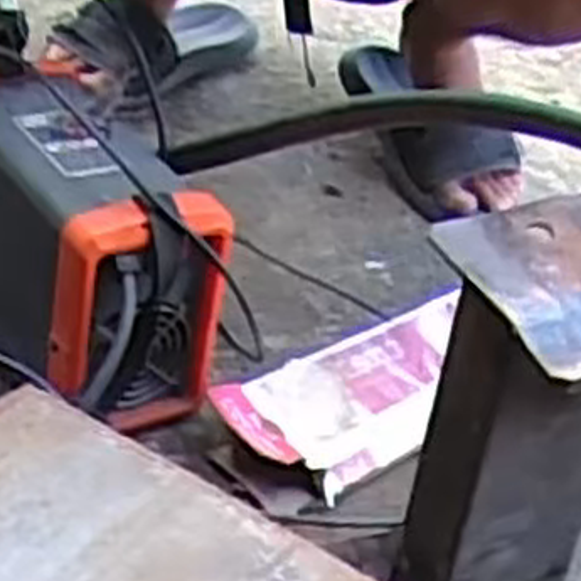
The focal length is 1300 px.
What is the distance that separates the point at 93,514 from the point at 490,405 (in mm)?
201

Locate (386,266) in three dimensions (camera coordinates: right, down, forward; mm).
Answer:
(86, -21, 1159)

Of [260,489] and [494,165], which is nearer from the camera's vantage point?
[260,489]

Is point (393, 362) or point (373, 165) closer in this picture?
point (393, 362)

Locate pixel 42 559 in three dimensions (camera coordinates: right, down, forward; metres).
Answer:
(-0.112, 0.123, 0.596)

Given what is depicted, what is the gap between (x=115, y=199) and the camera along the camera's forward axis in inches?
32.57

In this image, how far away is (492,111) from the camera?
784 mm

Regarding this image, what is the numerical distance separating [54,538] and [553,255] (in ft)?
0.969

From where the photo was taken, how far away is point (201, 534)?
0.623m

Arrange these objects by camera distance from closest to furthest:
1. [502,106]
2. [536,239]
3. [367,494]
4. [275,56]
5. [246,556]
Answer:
[246,556] < [536,239] < [502,106] < [367,494] < [275,56]

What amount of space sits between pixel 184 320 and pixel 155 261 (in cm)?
6.8

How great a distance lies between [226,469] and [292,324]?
21.7 centimetres

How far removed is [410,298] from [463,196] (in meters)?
0.170

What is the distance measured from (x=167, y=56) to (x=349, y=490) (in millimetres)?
742

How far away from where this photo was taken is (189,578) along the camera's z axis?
59.4cm

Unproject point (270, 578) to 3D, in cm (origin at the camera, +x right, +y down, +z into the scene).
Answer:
(-0.9, 13.3, 59.7)

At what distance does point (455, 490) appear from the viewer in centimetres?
69.2

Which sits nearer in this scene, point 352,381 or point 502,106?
point 502,106

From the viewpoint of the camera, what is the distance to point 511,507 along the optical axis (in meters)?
0.703

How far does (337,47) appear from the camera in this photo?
1.797 metres

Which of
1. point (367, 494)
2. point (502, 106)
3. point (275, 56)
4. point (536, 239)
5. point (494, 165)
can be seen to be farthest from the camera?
point (275, 56)

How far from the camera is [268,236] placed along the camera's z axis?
121.6 centimetres

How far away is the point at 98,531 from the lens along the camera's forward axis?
61.5 cm
